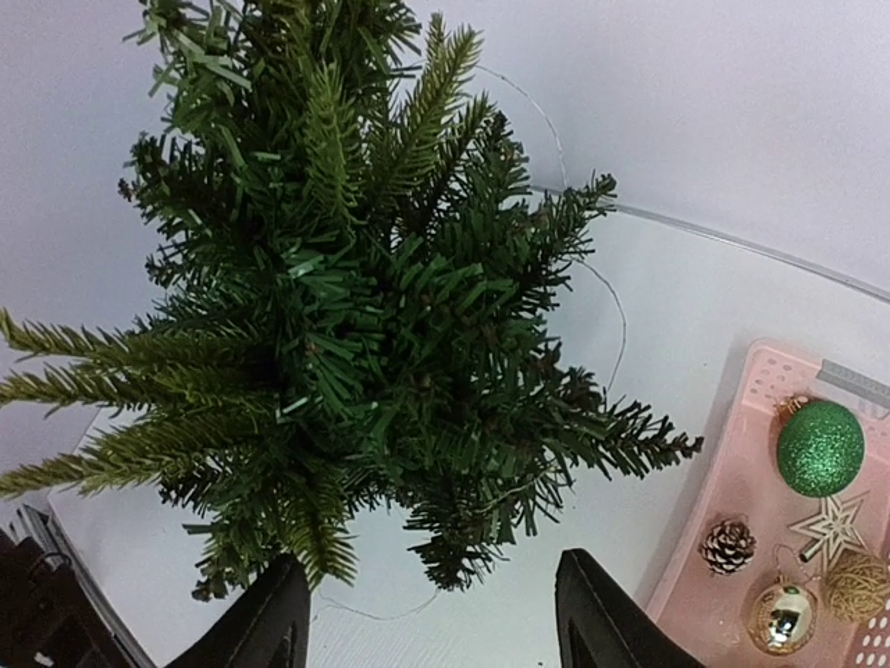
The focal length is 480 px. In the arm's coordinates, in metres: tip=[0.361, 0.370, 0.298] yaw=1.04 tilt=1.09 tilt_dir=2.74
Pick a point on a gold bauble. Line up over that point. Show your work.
Gold bauble: pixel (783, 613)
Where the gripper would land: (528, 611)
Offset right in the image ≈ 0.189 m
Offset up in the image ≈ -0.040 m
Image right, in the arm's axes = (cos(yaw), sin(yaw)) = (cos(1.04), sin(1.04)) = (0.506, 0.862)
Image up, in the arm's axes = (-sin(yaw), cos(yaw)) = (-0.862, 0.506)
Move = offset right * image right + offset up * image up = 0.189 * (0.506, 0.862) + (-0.040) * (-0.862, 0.506) = (0.130, 0.143) m
Goal = tip + move = (0.361, 0.370) + (0.130, 0.143) = (0.491, 0.513) m
Length of the move = sqrt(0.130^2 + 0.143^2) = 0.193 m
Lined up before moving (within 0.02 m)? 0.193 >= 0.02, so no
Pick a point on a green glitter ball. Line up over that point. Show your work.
Green glitter ball: pixel (821, 452)
Where the gripper would land: (528, 611)
Offset right in the image ≈ 0.238 m
Offset up in the image ≈ 0.067 m
Image right, in the arm's axes = (cos(yaw), sin(yaw)) = (cos(1.04), sin(1.04)) = (0.506, 0.862)
Image up, in the arm's axes = (-sin(yaw), cos(yaw)) = (-0.862, 0.506)
Move = offset right * image right + offset up * image up = 0.238 * (0.506, 0.862) + 0.067 * (-0.862, 0.506) = (0.063, 0.239) m
Goal = tip + move = (0.361, 0.370) + (0.063, 0.239) = (0.424, 0.609) m
Length of the move = sqrt(0.063^2 + 0.239^2) = 0.247 m
Lined up before moving (within 0.02 m)? 0.247 >= 0.02, so no
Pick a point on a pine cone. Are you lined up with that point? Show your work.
Pine cone: pixel (727, 549)
Where the gripper would land: (528, 611)
Offset right in the image ≈ 0.154 m
Offset up in the image ≈ 0.020 m
Image right, in the arm's axes = (cos(yaw), sin(yaw)) = (cos(1.04), sin(1.04)) = (0.506, 0.862)
Image up, in the arm's axes = (-sin(yaw), cos(yaw)) = (-0.862, 0.506)
Move = offset right * image right + offset up * image up = 0.154 * (0.506, 0.862) + 0.020 * (-0.862, 0.506) = (0.061, 0.143) m
Goal = tip + move = (0.361, 0.370) + (0.061, 0.143) = (0.422, 0.513) m
Length of the move = sqrt(0.061^2 + 0.143^2) = 0.155 m
Lined up (within 0.02 m)? 0.155 >= 0.02, so no
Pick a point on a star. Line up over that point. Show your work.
Star: pixel (832, 532)
Where the gripper would land: (528, 611)
Offset right in the image ≈ 0.266 m
Offset up in the image ≈ 0.010 m
Image right, in the arm's axes = (cos(yaw), sin(yaw)) = (cos(1.04), sin(1.04)) = (0.506, 0.862)
Image up, in the arm's axes = (-sin(yaw), cos(yaw)) = (-0.862, 0.506)
Move = offset right * image right + offset up * image up = 0.266 * (0.506, 0.862) + 0.010 * (-0.862, 0.506) = (0.126, 0.234) m
Goal = tip + move = (0.361, 0.370) + (0.126, 0.234) = (0.487, 0.604) m
Length of the move = sqrt(0.126^2 + 0.234^2) = 0.266 m
Lined up before moving (within 0.02 m)? 0.266 >= 0.02, so no
